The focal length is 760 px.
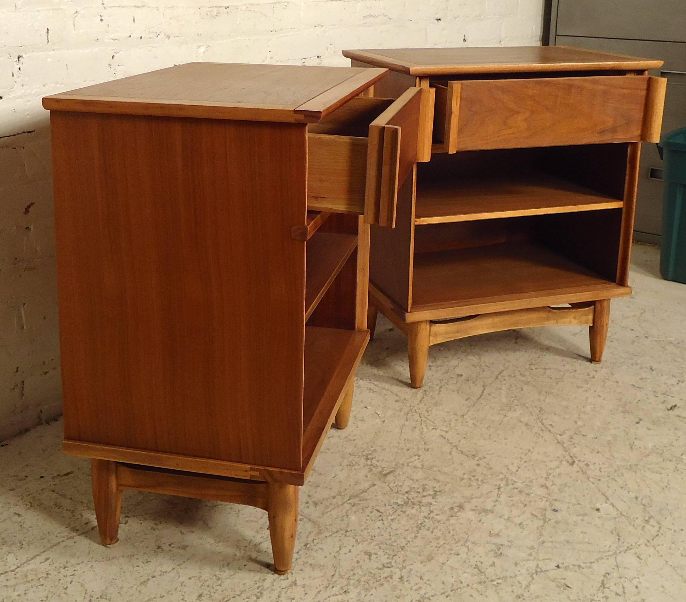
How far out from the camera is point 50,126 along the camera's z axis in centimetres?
124

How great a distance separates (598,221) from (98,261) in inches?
59.1

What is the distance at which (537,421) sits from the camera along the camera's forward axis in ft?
6.15

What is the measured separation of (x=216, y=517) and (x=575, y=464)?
0.79 m

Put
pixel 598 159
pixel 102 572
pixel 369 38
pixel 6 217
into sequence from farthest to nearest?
1. pixel 369 38
2. pixel 598 159
3. pixel 6 217
4. pixel 102 572

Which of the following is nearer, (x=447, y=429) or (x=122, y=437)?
(x=122, y=437)

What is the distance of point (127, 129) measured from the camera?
116 cm

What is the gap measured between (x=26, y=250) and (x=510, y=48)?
1.44 meters

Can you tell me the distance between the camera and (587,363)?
2195 millimetres

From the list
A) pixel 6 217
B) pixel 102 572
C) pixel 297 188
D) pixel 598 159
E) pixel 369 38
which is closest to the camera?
pixel 297 188

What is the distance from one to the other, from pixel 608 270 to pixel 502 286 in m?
0.32

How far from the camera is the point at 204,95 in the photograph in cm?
120

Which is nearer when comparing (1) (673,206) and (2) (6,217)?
(2) (6,217)

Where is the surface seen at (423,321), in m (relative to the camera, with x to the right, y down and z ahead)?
(0.21, 0.05, 1.98)

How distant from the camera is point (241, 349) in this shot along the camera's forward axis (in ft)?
4.04

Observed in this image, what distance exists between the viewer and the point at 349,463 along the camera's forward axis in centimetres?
170

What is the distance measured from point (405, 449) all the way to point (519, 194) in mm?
795

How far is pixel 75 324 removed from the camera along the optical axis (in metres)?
1.27

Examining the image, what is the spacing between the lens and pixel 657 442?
179cm

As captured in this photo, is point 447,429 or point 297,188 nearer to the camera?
point 297,188

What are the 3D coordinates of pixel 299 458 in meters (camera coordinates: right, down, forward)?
(-0.07, 0.26, 1.25)

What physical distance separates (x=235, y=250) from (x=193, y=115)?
0.21m

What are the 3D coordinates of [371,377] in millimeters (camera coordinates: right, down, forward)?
(80, 212, 2113)
